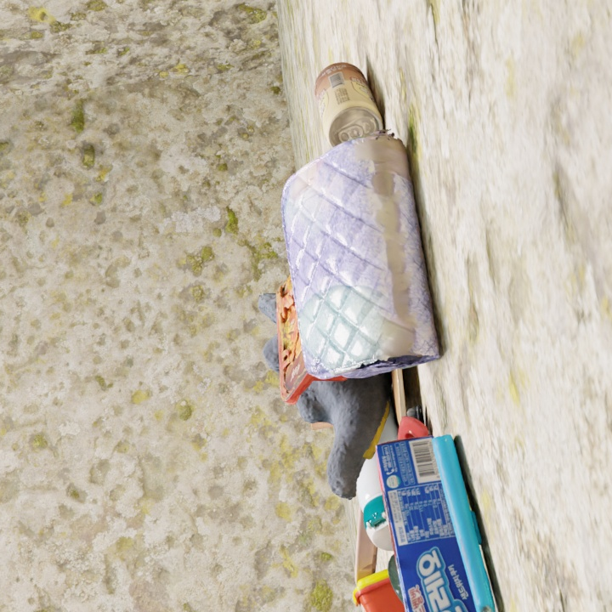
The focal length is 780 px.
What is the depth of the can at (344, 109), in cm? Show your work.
Edges: (334, 64), (357, 138)
True span across the view ≈ 8.0 cm
Span in pixels = sqrt((357 - 334)^2 + (138 - 64)^2) = 77 px
Depth = focal length * true span / span in pixels = 780 * 8.0 / 77 = 81.0 cm
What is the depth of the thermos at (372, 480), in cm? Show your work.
Edges: (390, 410), (385, 550)
True span across the view ≈ 16.8 cm
Span in pixels = sqrt((390 - 385)^2 + (550 - 410)^2) = 140 px
Depth = focal length * true span / span in pixels = 780 * 16.8 / 140 = 93.6 cm
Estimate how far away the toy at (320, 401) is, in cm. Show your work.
Edges: (258, 301), (355, 490)
True span across the view ≈ 25.8 cm
Span in pixels = sqrt((355 - 258)^2 + (490 - 301)^2) = 212 px
Depth = focal length * true span / span in pixels = 780 * 25.8 / 212 = 94.9 cm
